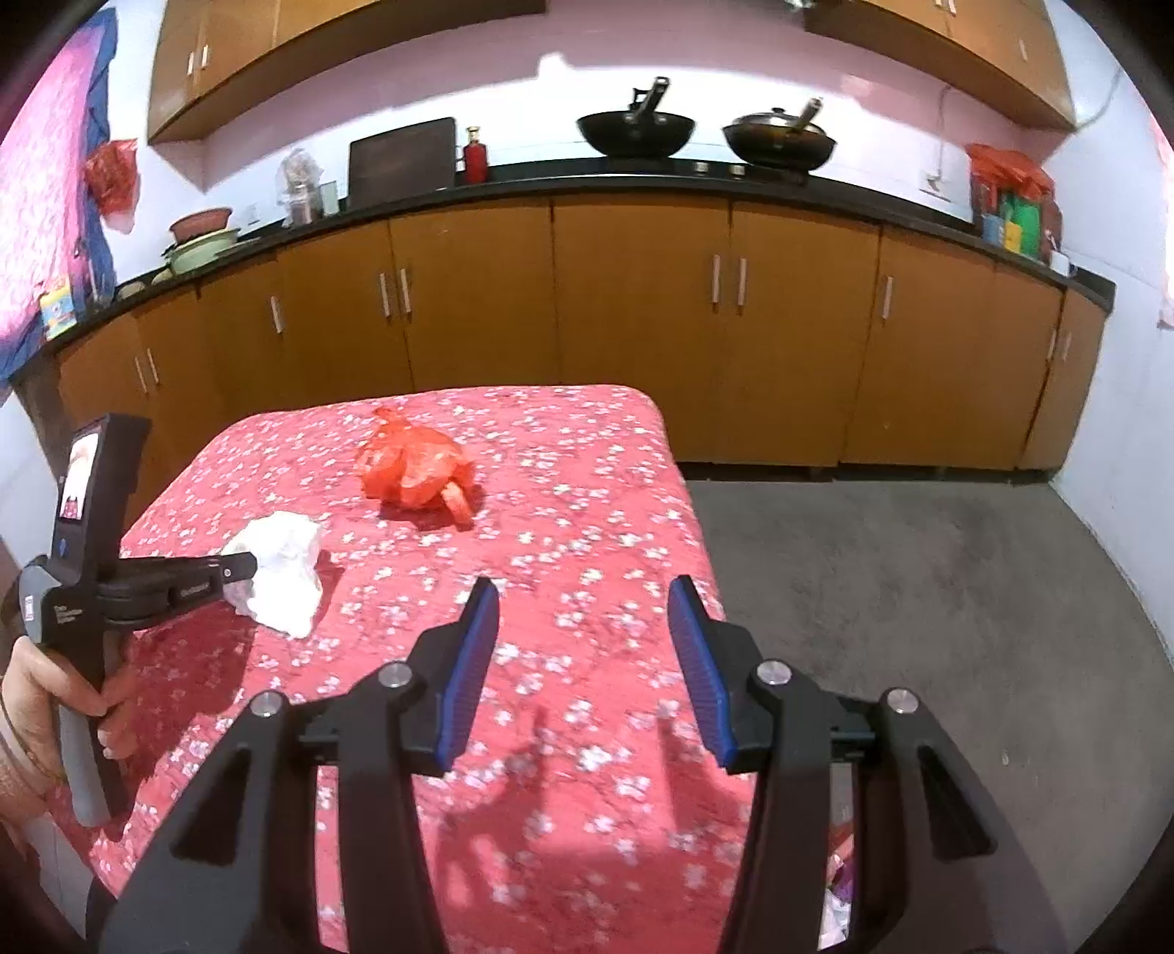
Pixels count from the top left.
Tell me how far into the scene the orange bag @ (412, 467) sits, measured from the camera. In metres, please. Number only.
0.277
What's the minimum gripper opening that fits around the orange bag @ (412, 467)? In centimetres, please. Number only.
5.8
